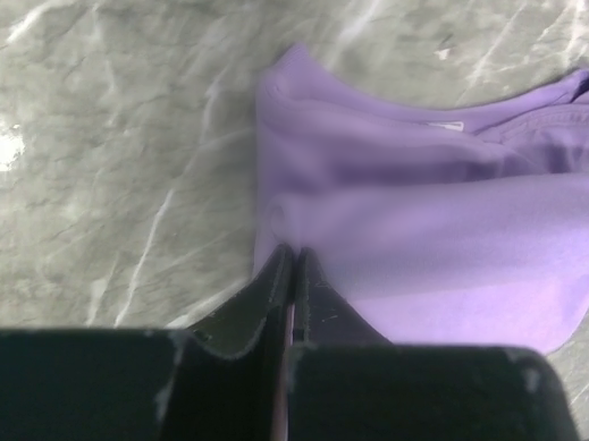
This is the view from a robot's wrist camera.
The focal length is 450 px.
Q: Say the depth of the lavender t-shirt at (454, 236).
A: I'd say 18.8 cm.
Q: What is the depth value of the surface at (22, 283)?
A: Roughly 18.1 cm.
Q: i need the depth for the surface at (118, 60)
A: That's 15.6 cm.
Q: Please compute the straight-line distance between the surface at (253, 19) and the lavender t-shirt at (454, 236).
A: Somewhere around 12.0 cm.
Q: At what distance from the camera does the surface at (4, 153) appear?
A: It's roughly 15.7 cm from the lens.
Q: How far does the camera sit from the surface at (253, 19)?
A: Maybe 16.6 cm.
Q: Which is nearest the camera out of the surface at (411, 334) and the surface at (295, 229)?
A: The surface at (295, 229) is closer.
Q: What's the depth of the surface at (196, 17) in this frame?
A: 15.9 cm.
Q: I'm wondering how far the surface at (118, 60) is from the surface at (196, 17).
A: Approximately 3.2 cm.
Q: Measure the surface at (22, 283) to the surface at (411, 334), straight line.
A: 21.0 cm
